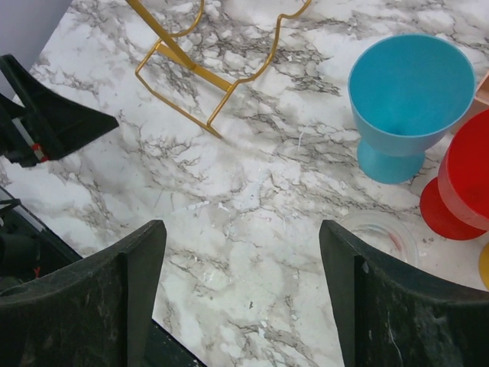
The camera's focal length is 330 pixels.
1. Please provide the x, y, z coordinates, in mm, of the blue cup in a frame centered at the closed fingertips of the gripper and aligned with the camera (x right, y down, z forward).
(139, -107, 131)
